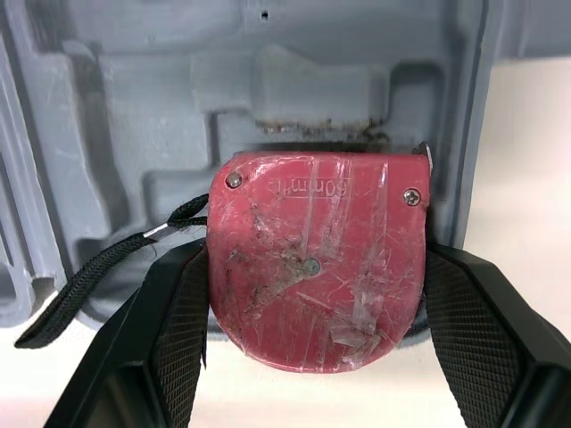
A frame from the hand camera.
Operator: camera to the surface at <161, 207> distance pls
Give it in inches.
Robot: 4.2 inches or so.
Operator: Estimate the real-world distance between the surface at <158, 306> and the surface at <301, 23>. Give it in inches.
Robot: About 2.9 inches apart.
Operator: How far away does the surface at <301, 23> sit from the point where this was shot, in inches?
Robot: 3.4 inches, roughly.
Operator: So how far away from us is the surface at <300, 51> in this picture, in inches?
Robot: The surface at <300, 51> sits about 3.4 inches away.
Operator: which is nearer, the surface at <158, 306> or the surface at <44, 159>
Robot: The surface at <158, 306> is closer to the camera.
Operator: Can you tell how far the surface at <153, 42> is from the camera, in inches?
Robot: Depth: 3.6 inches.
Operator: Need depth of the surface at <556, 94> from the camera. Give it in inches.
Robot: I'd say 3.6 inches.
